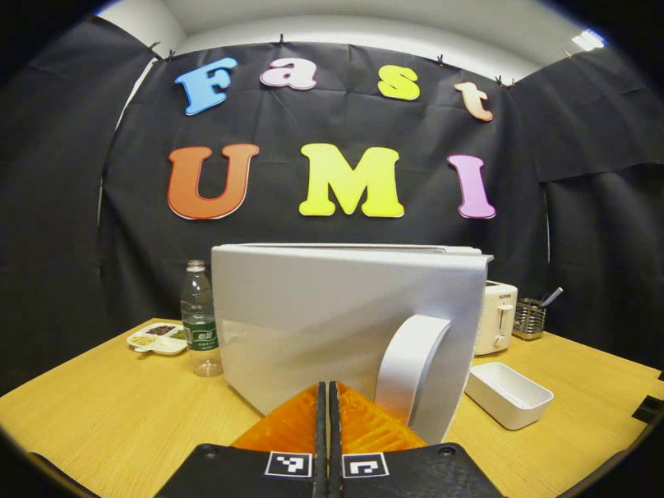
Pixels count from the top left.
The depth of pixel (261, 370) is 239 mm.
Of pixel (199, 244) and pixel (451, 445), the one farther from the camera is pixel (199, 244).
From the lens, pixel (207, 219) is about 734 mm away.
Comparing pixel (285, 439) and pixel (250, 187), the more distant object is pixel (250, 187).
